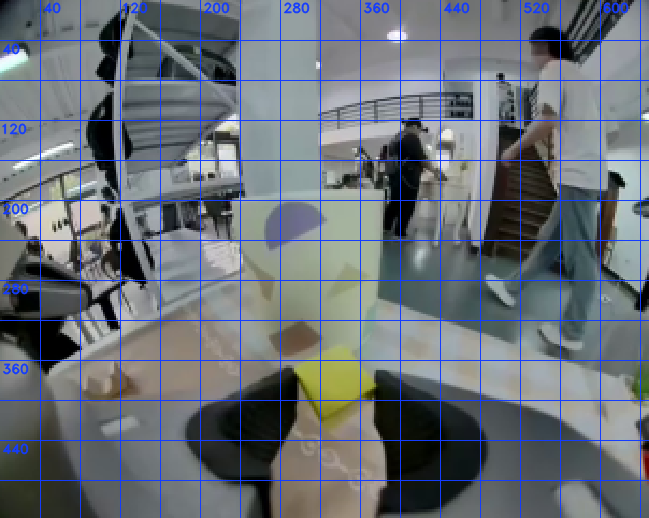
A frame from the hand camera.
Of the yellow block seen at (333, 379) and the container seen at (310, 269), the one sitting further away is the container.
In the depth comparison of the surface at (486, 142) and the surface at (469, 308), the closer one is the surface at (469, 308).
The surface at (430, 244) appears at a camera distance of 224 centimetres.
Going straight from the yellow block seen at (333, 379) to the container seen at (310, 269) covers 10 centimetres.
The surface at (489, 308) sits 103 centimetres from the camera.
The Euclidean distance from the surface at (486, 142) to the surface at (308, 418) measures 271 centimetres.
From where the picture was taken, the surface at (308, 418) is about 15 centimetres away.
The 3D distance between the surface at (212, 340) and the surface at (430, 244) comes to 254 centimetres.
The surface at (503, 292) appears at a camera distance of 115 centimetres.
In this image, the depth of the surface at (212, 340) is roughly 25 centimetres.
